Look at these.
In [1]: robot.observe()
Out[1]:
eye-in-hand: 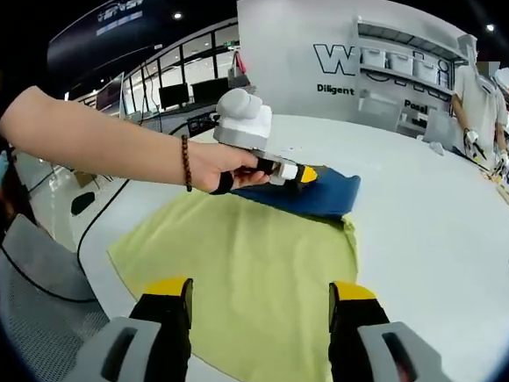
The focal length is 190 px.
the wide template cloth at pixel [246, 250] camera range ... 23.6 cm
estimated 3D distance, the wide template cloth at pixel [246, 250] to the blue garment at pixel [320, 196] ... 16.4 cm
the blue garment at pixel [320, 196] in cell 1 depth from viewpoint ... 31.3 cm
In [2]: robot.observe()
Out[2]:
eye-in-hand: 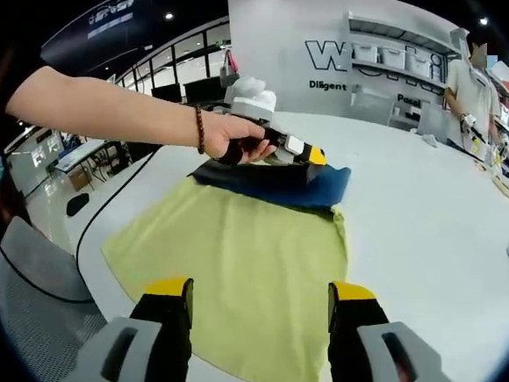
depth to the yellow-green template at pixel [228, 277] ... 19.5 cm
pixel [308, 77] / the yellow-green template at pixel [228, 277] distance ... 271.8 cm
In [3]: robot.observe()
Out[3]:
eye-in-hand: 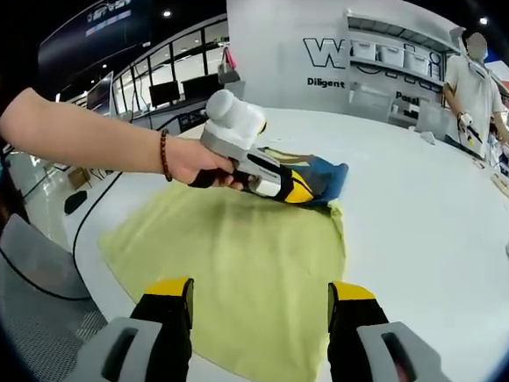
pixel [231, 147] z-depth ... 21.4 cm
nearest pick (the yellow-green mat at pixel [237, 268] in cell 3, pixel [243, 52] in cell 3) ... the yellow-green mat at pixel [237, 268] in cell 3
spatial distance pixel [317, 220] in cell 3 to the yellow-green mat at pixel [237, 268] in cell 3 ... 12.9 cm
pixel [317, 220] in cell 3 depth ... 25.1 cm
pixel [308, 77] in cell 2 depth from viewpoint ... 217.2 cm
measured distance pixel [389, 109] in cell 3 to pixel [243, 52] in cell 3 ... 210.2 cm
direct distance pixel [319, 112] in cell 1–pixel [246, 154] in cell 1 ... 259.0 cm
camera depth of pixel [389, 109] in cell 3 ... 129.7 cm
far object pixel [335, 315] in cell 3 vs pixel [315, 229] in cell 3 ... pixel [315, 229] in cell 3
